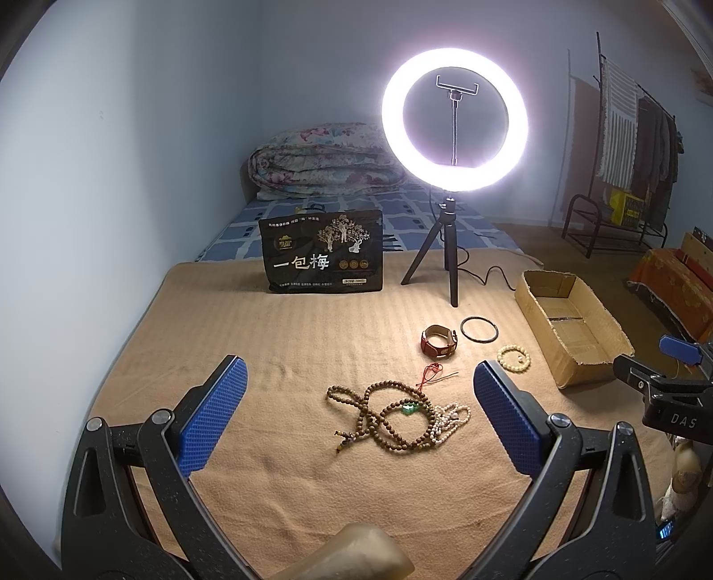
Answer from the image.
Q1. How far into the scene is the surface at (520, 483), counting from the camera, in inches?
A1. Somewhere near 8 inches.

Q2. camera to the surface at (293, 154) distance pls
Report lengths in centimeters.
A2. 108 centimeters, roughly.

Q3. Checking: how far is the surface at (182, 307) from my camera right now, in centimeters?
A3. I'd estimate 49 centimeters.

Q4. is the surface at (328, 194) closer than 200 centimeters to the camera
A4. Yes.

